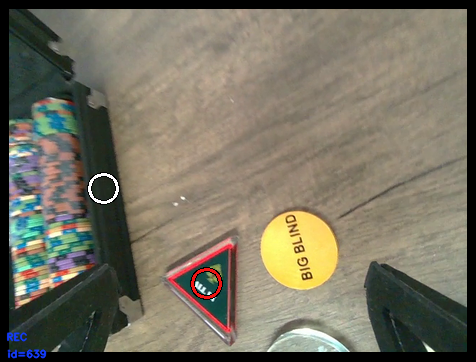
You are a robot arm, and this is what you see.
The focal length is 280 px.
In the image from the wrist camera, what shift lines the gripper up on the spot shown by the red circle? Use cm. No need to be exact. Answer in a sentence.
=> To aim the arm at the spot shown by the red circle, jog it 2 cm left and 7 cm down.
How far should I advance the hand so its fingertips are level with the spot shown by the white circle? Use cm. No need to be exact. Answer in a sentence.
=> The fingertips would draw even with the spot shown by the white circle after a forward move of 13 cm.
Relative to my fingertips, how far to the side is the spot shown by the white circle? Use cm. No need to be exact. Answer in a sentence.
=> To line the gripper up with the spot shown by the white circle, it needs to move 11 cm left.
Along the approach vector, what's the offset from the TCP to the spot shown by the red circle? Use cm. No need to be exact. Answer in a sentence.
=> Counting only the direction the gripper points, the spot shown by the red circle is ahead of the jaw tips by 7 cm.
